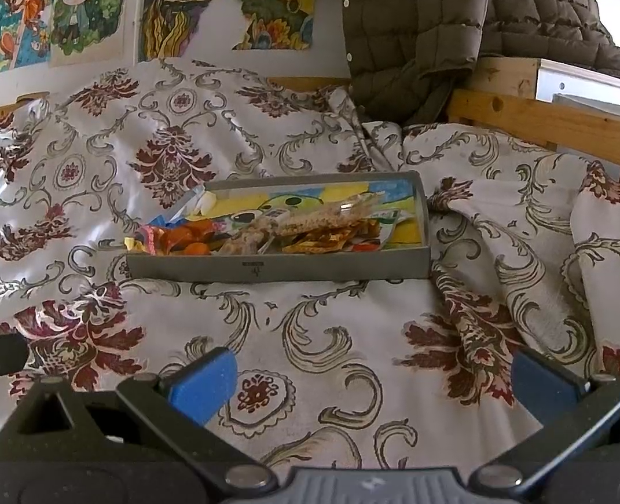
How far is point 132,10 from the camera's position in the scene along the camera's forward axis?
3.535ft

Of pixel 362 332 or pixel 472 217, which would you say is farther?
pixel 472 217

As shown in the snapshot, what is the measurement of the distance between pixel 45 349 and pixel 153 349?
0.375ft

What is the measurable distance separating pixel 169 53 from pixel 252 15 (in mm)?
272

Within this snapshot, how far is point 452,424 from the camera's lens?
0.261 meters

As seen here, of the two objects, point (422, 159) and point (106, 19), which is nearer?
point (422, 159)

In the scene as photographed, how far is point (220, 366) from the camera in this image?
4.62 inches

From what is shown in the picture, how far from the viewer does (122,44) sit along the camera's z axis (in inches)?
43.84

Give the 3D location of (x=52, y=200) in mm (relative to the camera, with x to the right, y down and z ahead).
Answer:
(-447, -86, 641)

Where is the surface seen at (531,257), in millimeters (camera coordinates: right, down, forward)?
(196, 5, 346)

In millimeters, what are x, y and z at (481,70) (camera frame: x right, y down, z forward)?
(315, -345, 712)

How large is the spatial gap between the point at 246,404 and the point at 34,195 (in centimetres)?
60.9

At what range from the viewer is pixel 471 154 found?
59.4cm

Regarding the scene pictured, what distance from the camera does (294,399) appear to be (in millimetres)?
298

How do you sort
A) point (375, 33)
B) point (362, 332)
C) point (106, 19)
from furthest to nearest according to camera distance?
point (106, 19) > point (375, 33) > point (362, 332)

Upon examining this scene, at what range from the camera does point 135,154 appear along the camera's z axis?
28.90 inches

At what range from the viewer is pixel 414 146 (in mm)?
708

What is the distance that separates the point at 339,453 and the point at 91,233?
0.500 metres

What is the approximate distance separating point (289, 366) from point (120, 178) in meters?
0.522

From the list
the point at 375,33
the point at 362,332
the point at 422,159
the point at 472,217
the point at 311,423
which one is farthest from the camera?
the point at 375,33

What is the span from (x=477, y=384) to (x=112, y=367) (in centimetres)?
28.8

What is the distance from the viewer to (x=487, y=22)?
73.4cm

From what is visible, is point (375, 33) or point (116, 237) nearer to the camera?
point (116, 237)
